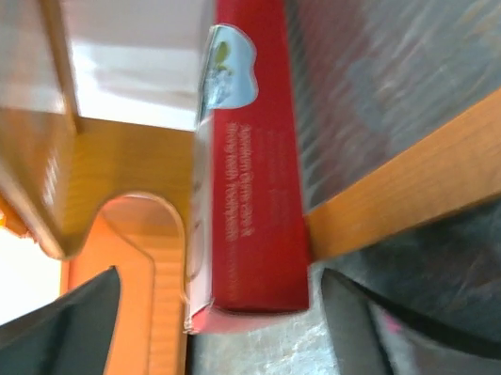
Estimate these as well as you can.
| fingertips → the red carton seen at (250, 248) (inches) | 0.8 |
